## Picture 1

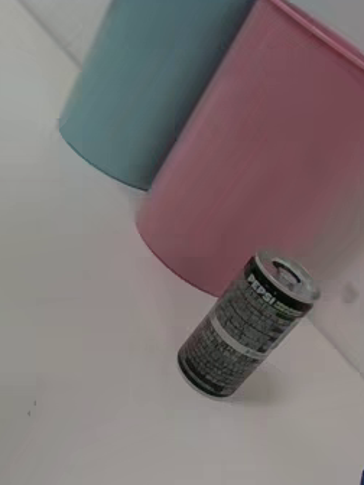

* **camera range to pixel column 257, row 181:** 47.6 centimeters
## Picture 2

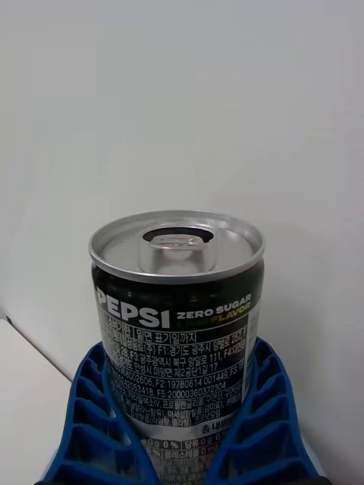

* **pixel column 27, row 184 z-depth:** 35.5 centimeters
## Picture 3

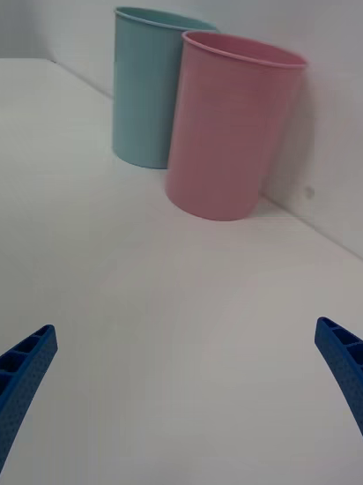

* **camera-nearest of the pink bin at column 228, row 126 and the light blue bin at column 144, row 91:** The pink bin
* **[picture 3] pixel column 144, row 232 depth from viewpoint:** 46.3 centimeters
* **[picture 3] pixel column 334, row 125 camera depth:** 46.2 centimeters
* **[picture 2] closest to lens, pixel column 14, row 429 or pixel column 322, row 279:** Pixel column 322, row 279
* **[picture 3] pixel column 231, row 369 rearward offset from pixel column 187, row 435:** 5.3 centimeters
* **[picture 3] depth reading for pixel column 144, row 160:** 58.7 centimeters
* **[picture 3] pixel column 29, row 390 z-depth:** 11.6 centimeters
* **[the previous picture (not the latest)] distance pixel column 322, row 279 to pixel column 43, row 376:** 51.9 centimeters
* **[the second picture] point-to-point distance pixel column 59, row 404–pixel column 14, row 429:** 6.5 centimeters
